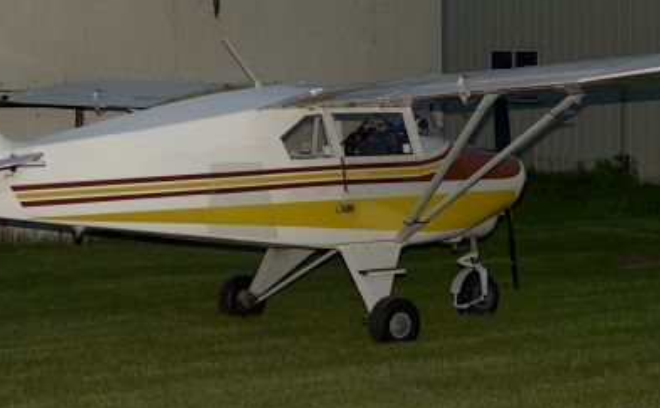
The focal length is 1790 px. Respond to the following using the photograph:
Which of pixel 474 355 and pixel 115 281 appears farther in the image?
pixel 115 281

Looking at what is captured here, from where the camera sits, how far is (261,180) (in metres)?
15.1

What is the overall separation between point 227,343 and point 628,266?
22.5ft

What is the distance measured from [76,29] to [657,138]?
39.9 feet

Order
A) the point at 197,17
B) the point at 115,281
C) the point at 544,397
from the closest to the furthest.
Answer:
the point at 544,397
the point at 115,281
the point at 197,17

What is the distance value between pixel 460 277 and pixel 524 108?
17.0m

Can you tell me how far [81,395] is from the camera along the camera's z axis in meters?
12.8

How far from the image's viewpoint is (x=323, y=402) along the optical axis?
40.9 ft

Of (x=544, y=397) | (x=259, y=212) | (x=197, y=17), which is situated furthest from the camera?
(x=197, y=17)

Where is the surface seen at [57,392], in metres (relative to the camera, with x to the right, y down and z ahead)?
(-1.98, 1.37, 13.00)

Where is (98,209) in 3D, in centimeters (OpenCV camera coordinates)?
(-188, 4, 1444)

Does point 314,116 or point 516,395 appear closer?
point 516,395

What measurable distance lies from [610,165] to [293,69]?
7.46 meters

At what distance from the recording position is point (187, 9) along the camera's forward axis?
24467 millimetres

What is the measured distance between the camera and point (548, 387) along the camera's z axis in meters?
13.0

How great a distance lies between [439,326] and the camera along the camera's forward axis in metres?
16.2

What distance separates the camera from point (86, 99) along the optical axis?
1982cm

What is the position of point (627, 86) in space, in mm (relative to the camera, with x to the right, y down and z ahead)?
(2413, -955, 14521)

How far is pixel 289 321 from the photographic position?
1653 centimetres

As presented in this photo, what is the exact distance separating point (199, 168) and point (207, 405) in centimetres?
292

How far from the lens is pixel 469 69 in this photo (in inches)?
1363

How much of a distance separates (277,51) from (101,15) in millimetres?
2857
